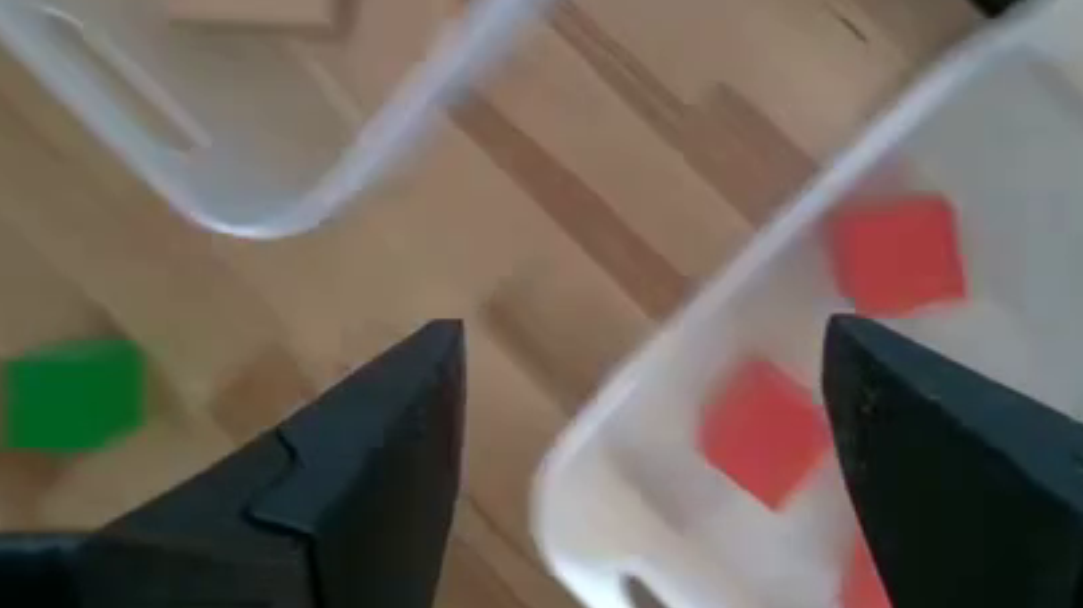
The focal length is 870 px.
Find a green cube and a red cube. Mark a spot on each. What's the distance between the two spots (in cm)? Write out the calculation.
Green cube: pixel (76, 378), depth ≈ 27.5 cm
Red cube: pixel (765, 427), depth ≈ 25.5 cm
Difference in the image plane ≈ 21.4 cm
Depth difference = 27.5 - 25.5 = 2.0 cm
Distance = √(difference in the image plane² + depth difference²) = √(21.4² + 2.0²) = 21.5 cm
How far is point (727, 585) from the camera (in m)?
0.285
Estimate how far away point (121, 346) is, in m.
0.296
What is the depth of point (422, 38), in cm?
26.6
